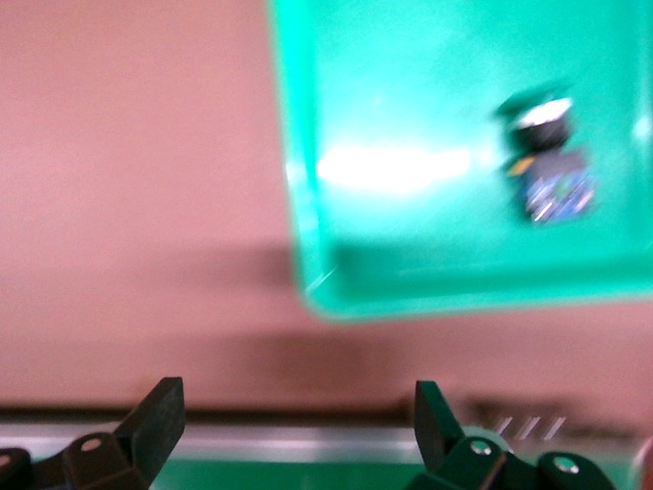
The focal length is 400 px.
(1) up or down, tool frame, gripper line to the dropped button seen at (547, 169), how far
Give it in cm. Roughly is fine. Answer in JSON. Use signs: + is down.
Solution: {"down_cm": -10}
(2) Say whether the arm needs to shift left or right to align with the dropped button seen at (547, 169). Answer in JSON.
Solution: {"result": "right"}
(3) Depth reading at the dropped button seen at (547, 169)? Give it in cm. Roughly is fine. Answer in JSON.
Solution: {"result_cm": 23}
